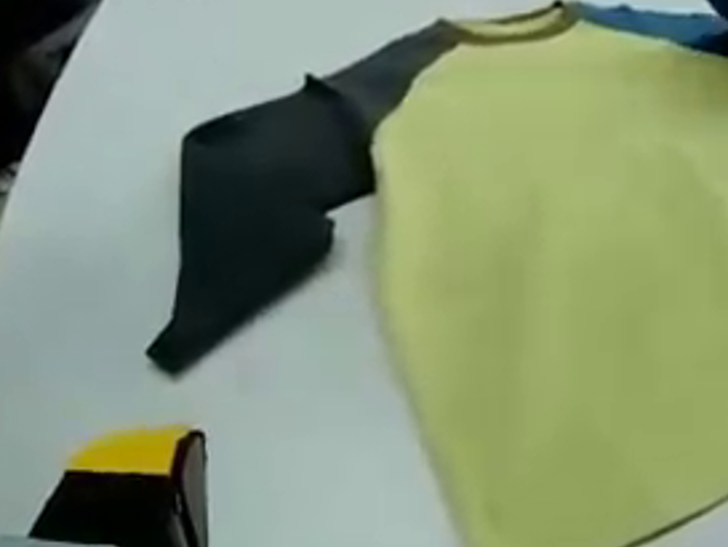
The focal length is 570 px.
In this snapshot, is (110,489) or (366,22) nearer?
(110,489)

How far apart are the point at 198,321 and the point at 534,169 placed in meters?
0.213

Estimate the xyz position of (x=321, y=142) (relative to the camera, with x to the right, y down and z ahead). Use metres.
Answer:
(-0.031, -0.086, 0.377)

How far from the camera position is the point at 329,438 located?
0.246m

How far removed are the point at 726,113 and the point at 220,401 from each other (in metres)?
0.375

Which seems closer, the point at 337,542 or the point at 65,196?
the point at 337,542

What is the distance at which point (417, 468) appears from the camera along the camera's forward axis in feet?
0.751

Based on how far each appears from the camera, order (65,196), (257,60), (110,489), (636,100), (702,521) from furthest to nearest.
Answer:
(257,60) → (65,196) → (636,100) → (702,521) → (110,489)

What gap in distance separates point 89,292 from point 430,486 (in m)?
0.240

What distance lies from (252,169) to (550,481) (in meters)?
0.257

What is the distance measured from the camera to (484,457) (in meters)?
0.223

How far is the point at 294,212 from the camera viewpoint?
32.8 cm

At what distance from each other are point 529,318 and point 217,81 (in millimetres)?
357

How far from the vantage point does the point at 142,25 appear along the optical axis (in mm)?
615

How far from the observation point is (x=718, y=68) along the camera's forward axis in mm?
362

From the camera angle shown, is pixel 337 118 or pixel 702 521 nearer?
pixel 702 521

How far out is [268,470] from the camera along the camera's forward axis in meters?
0.241

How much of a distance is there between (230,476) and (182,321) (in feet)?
0.289

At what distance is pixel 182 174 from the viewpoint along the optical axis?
362 millimetres

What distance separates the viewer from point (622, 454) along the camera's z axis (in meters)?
0.208

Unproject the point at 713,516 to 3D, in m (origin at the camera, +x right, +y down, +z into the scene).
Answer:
(0.129, 0.105, 0.181)

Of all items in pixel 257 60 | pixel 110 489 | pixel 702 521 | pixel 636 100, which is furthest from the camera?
pixel 257 60

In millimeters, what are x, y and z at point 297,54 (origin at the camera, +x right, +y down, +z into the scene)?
(-68, -190, 482)
